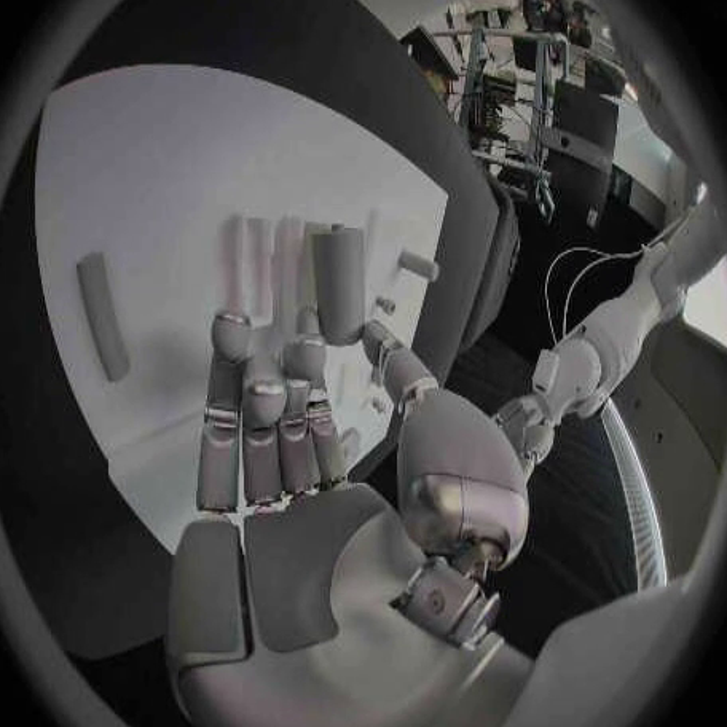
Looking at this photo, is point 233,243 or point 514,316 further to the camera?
point 514,316

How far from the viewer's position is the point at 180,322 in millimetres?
99

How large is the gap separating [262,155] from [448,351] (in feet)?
2.010

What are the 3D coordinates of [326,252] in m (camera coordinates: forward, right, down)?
(0.113, -0.020, -0.049)

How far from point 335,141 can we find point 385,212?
0.078 metres

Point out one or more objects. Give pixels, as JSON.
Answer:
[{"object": "board", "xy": [182, 158]}, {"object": "grey cylinder", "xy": [338, 282]}, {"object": "grey bar", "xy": [102, 311]}]

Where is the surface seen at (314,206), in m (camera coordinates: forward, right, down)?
(0.135, -0.034, -0.090)

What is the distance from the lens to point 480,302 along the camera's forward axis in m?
0.881

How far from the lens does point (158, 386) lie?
9.8cm

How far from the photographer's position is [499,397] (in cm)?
176.1

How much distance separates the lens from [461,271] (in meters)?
0.441

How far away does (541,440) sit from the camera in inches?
9.72

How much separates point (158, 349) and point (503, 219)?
1.099 meters

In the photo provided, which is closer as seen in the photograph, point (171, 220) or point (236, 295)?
point (171, 220)

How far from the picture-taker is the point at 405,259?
0.730 feet

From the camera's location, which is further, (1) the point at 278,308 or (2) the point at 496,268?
(2) the point at 496,268

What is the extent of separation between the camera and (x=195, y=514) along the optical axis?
0.147 metres

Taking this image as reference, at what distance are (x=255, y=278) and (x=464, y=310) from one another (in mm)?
597
